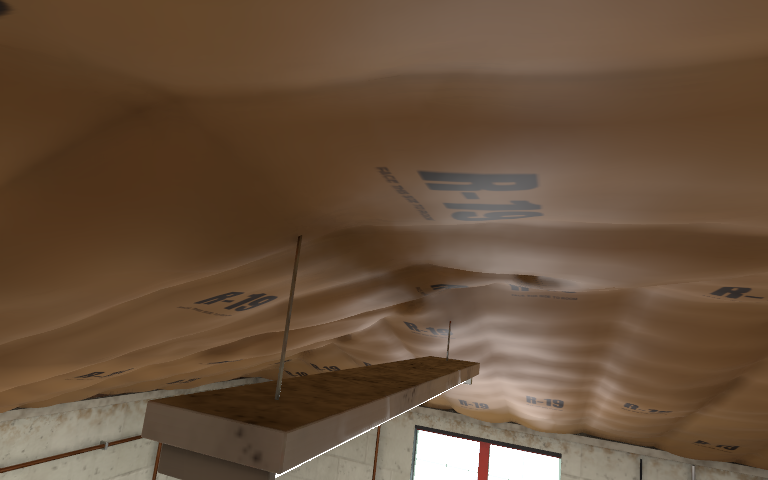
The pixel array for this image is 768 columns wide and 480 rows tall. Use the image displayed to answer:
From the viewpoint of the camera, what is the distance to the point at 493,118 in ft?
0.940

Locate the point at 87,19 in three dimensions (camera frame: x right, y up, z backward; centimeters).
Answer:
(-12.6, 9.3, -19.3)

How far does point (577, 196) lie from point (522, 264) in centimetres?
37.2

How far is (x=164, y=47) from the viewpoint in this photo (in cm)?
20.9

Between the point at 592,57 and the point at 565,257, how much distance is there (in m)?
0.504

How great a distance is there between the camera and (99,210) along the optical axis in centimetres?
43.6

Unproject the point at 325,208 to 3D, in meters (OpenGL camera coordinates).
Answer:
(-0.066, 0.035, -0.513)

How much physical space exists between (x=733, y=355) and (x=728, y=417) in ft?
2.551

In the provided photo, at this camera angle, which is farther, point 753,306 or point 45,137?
point 753,306

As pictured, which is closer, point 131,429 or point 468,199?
point 468,199

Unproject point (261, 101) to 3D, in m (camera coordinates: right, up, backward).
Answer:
(-0.086, 0.097, -0.320)

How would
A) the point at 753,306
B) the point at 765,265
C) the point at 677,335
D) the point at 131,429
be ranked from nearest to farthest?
1. the point at 765,265
2. the point at 753,306
3. the point at 677,335
4. the point at 131,429

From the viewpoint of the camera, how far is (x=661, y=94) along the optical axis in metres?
0.240

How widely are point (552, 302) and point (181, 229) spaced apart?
105.2 cm

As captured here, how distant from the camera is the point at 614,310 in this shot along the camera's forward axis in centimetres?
126.5

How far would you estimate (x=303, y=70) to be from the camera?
234mm

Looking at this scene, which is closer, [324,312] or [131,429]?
[324,312]

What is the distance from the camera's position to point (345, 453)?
129.46 inches

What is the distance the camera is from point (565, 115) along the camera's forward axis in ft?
0.877

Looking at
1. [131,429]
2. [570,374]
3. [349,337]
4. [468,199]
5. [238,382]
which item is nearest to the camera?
[468,199]

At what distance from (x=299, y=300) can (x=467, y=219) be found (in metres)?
0.751

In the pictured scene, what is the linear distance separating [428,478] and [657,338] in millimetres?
2295

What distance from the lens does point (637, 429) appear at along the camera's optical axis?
2.286 m
